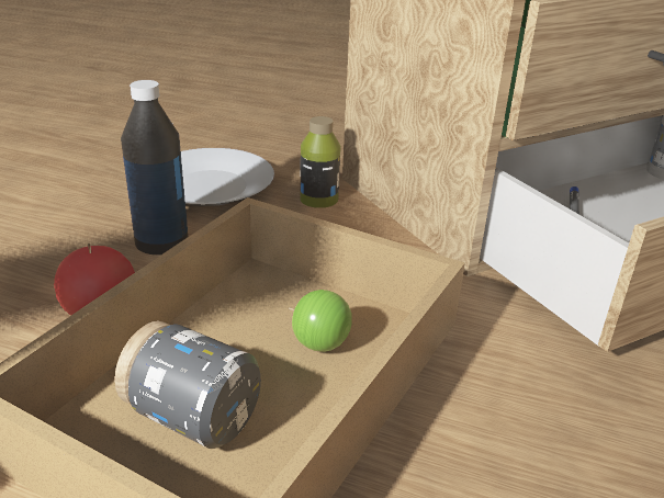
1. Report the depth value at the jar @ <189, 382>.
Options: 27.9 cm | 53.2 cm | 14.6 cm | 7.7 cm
53.2 cm
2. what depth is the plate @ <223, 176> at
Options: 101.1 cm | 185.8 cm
101.1 cm
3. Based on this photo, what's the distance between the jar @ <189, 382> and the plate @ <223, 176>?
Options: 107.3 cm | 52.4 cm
52.4 cm
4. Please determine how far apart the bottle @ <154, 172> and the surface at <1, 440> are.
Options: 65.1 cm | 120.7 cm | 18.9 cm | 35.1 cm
35.1 cm
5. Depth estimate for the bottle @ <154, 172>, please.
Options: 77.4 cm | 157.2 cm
77.4 cm
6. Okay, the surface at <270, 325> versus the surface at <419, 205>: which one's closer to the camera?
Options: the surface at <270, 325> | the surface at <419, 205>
the surface at <270, 325>
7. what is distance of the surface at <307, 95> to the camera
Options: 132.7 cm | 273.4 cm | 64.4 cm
132.7 cm
